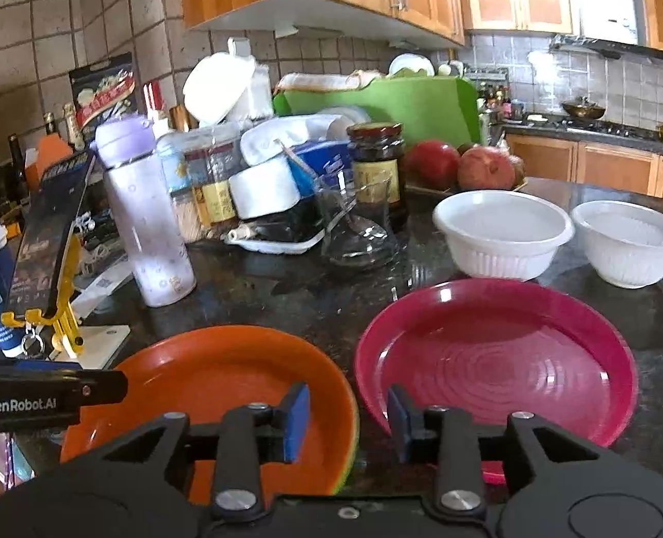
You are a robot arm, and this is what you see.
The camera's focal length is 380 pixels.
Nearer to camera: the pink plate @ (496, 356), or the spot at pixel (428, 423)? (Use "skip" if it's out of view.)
Comparing how far the pink plate @ (496, 356) and the spot at pixel (428, 423) are from the camera, the nearer is the spot at pixel (428, 423).
